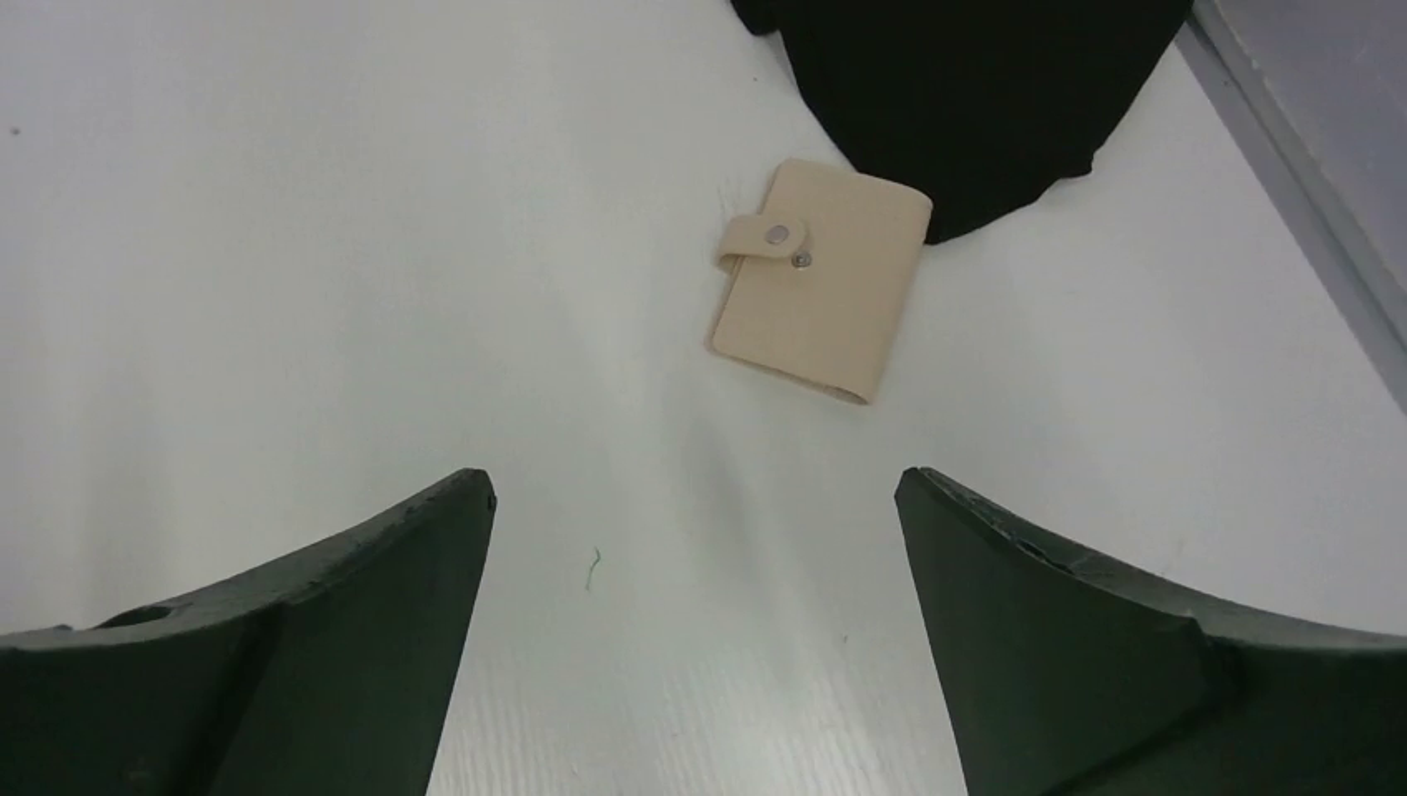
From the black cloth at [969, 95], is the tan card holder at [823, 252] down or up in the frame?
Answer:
down
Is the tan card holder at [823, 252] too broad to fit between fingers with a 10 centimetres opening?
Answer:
no
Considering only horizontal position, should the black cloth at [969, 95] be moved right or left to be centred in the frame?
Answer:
left
